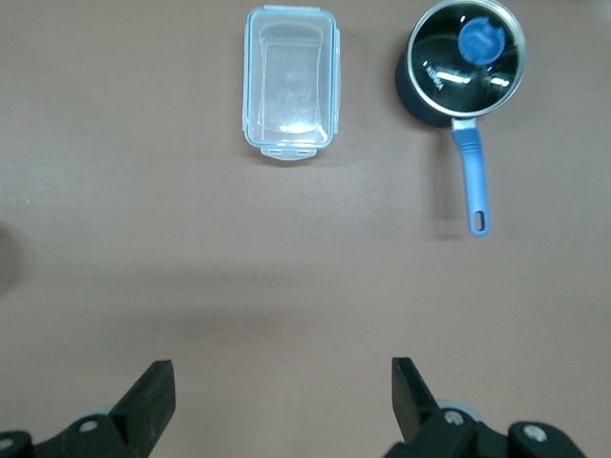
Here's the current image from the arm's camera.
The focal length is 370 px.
Q: What depth does the camera see the point at <348, 124> at?
A: 61.2 centimeters
Q: Between the point at <255, 30> and the point at <138, 366>, which is further from where the shot was taken?
A: the point at <138, 366>
Q: What distance is the point at <253, 134> from the camera at?
A: 54.4 centimeters
Q: Depth estimate for the point at <60, 215>, please.
A: 61.0 centimeters
Q: From this vantage point, how far off is the point at <206, 146>?
A: 61.0 centimeters
